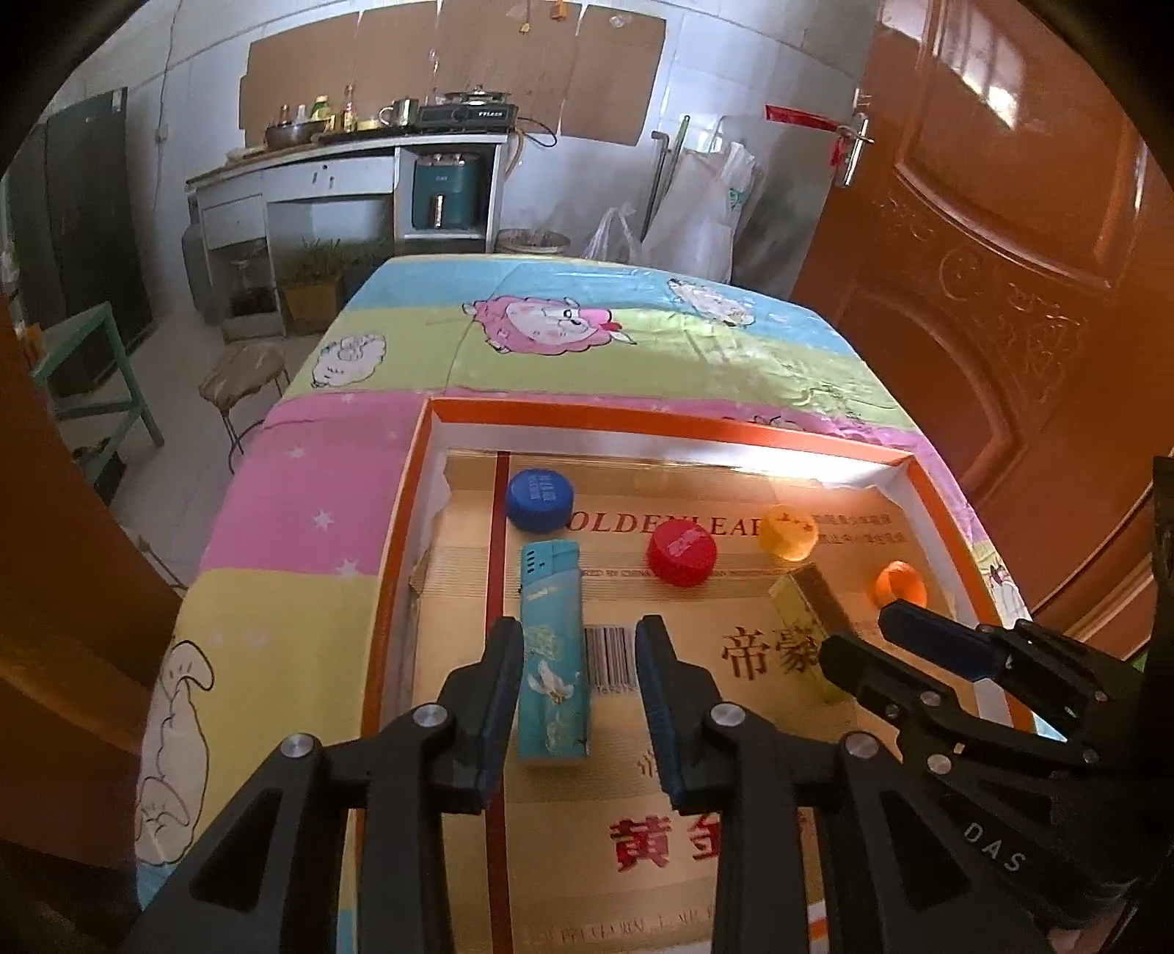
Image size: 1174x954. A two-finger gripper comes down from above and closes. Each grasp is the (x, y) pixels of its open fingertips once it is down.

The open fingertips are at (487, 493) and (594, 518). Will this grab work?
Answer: Yes

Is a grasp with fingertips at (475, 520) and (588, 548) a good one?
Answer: No

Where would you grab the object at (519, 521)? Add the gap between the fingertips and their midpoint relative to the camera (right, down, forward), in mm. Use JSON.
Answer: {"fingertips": [[481, 501], [597, 516]], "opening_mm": 52, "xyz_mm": [-19, -2, 201]}

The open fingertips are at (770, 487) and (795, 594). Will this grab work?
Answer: No

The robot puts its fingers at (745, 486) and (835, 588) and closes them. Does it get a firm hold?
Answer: Yes

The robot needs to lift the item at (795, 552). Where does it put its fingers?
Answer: [[745, 506], [824, 567]]

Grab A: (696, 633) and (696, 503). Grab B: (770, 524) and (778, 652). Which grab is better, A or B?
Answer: A

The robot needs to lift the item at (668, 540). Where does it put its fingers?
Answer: [[627, 531], [732, 586]]

